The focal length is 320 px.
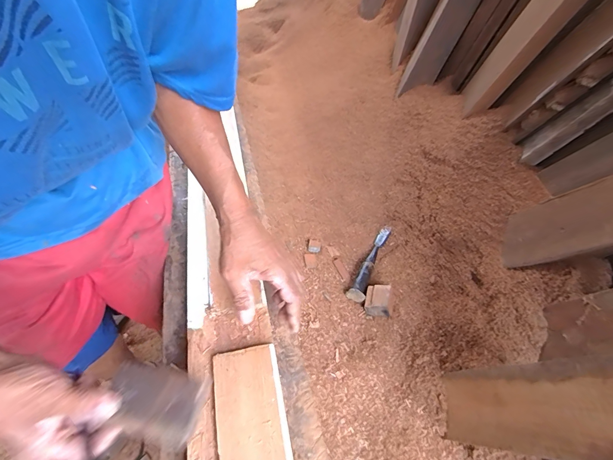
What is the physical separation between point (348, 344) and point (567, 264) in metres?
0.430

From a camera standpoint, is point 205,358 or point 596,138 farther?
point 596,138

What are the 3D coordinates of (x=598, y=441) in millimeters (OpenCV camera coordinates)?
(306, 222, 339)

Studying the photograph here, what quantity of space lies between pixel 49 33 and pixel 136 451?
0.994 m

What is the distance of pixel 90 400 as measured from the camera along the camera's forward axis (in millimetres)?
316

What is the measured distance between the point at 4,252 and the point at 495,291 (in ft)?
2.582

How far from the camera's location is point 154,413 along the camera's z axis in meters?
0.316

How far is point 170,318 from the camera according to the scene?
18.37 inches

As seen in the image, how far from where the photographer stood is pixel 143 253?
525 mm

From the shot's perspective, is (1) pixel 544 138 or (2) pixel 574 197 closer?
(2) pixel 574 197

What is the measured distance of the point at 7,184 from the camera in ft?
0.808

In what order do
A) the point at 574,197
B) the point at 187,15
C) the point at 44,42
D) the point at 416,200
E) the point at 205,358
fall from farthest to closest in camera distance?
the point at 416,200
the point at 574,197
the point at 205,358
the point at 187,15
the point at 44,42

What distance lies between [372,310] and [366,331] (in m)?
0.048

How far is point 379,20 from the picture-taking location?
1.120 meters

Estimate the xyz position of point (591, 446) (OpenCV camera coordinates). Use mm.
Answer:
(304, 231, 346)

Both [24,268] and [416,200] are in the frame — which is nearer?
[24,268]

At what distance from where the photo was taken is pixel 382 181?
2.879 feet

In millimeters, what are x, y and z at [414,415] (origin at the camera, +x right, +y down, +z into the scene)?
(196, 337, 589)

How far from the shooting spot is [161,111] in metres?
0.393

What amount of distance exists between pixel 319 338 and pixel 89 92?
0.580 metres

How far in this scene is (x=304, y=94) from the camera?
1.194 meters

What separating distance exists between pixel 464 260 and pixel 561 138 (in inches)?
11.59

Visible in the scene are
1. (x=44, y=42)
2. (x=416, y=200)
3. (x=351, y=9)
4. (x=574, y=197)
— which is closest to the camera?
(x=44, y=42)
